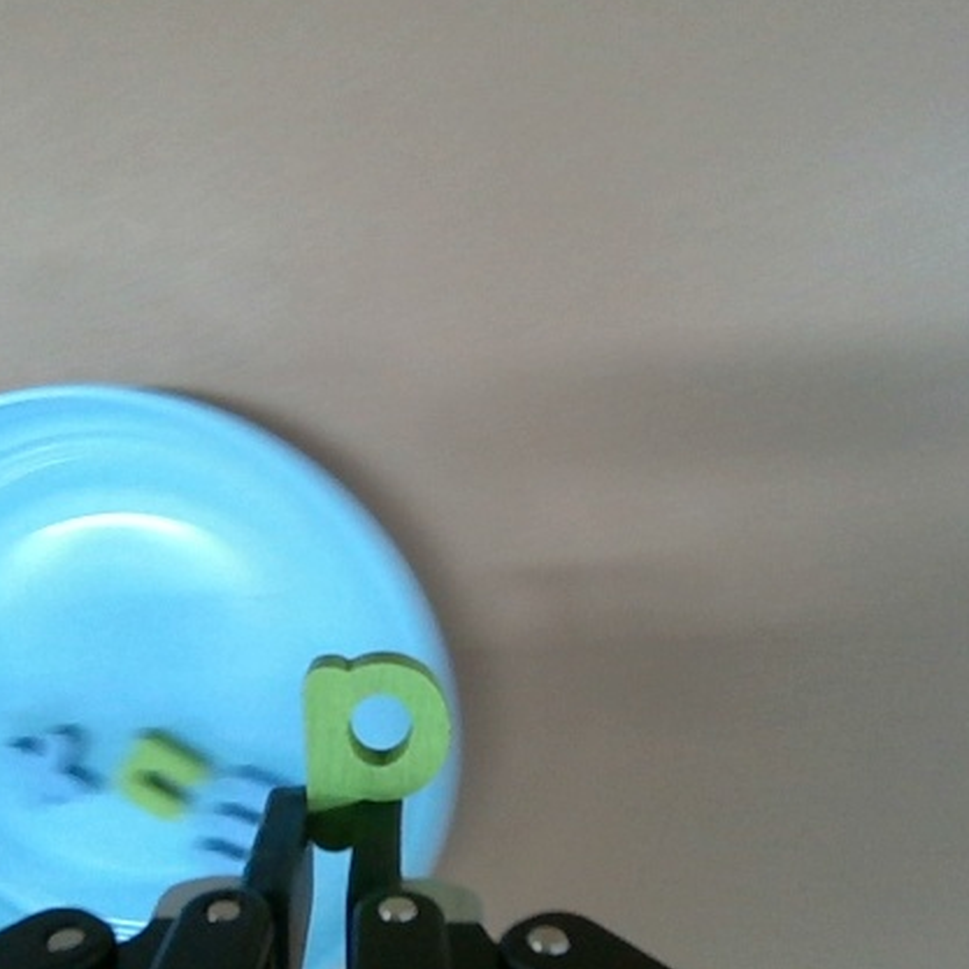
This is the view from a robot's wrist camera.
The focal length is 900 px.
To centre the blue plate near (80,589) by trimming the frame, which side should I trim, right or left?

right

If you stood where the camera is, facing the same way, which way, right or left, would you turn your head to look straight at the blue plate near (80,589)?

left

